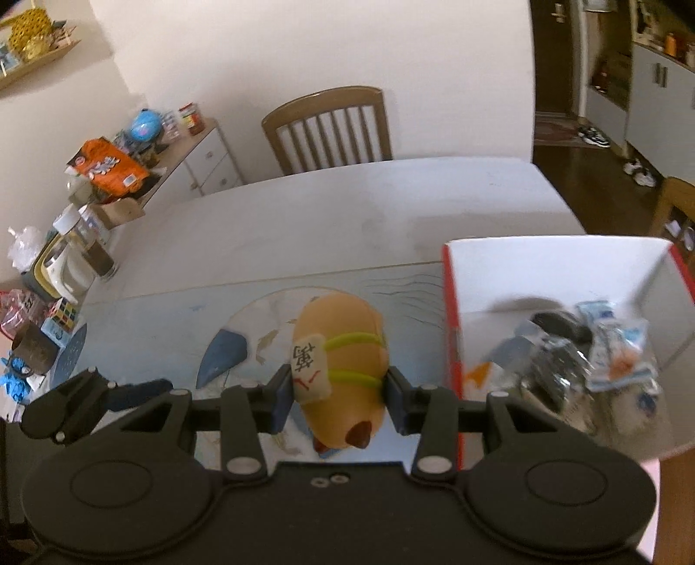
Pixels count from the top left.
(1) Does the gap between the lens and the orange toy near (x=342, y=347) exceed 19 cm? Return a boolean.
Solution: false
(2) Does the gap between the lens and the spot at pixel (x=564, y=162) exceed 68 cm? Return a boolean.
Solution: true
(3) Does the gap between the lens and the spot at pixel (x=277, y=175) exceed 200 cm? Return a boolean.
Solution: false
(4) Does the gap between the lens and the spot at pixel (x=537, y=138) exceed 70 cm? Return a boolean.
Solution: true
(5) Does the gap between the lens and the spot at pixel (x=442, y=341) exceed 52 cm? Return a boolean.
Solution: false
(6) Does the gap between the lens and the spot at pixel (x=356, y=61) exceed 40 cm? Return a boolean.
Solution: true
